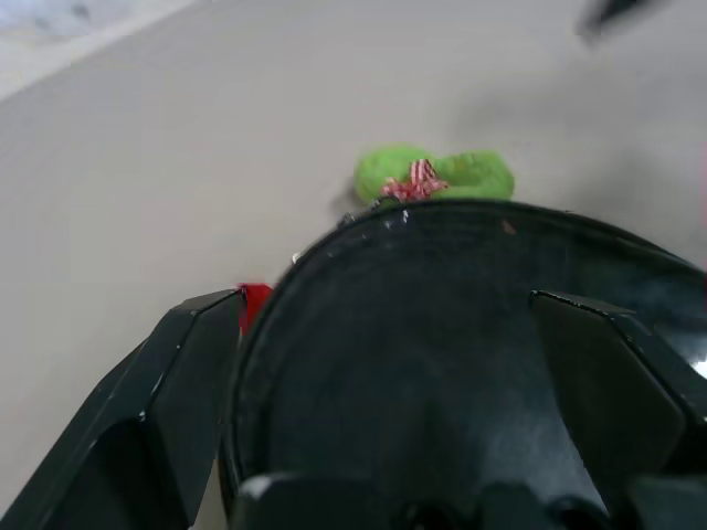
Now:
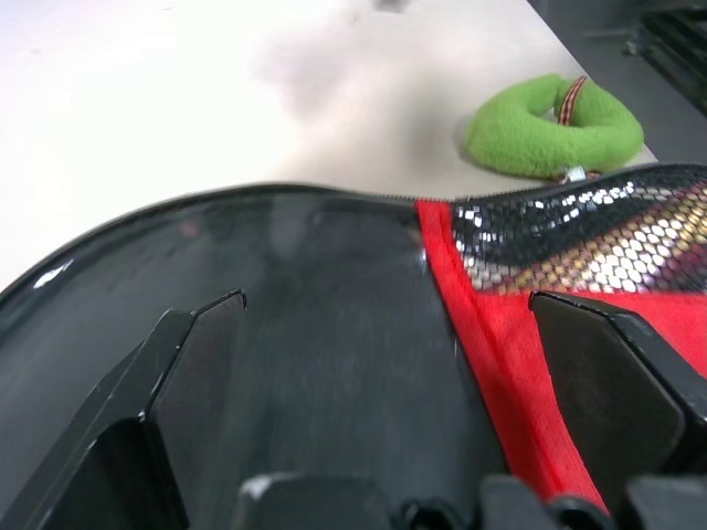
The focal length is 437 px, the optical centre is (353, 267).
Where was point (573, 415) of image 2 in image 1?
on the gripper
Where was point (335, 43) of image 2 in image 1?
[575, 89]
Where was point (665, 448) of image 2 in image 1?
on the gripper
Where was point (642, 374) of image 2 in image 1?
on the gripper
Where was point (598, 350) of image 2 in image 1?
on the gripper
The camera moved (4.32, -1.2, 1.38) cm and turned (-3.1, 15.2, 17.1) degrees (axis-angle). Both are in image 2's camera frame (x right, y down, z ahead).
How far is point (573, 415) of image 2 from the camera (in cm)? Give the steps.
Match in image 1: it moves with the camera, so can't triangulate
Depth ≈ 8.6 cm
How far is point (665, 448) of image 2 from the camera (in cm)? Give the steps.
Match in image 1: it moves with the camera, so can't triangulate
Depth ≈ 6.3 cm
